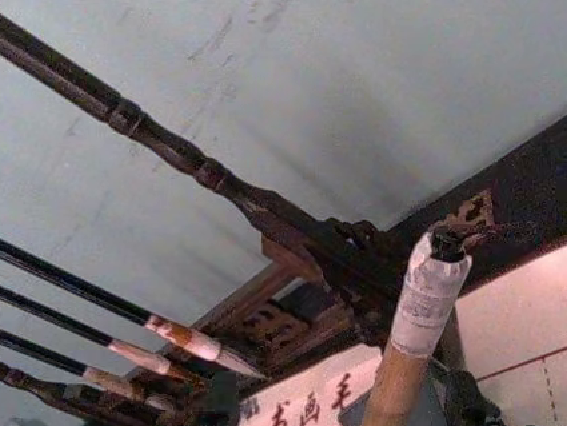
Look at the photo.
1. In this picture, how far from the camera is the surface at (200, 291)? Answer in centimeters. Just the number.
50.1
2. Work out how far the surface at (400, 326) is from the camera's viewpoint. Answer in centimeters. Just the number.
14.0
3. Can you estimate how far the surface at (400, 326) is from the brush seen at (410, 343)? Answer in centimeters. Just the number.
0.6
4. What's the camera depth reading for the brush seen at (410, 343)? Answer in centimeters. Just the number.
14.0
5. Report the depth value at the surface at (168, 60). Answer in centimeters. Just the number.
32.2
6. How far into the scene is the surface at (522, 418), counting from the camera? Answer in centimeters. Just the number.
22.6
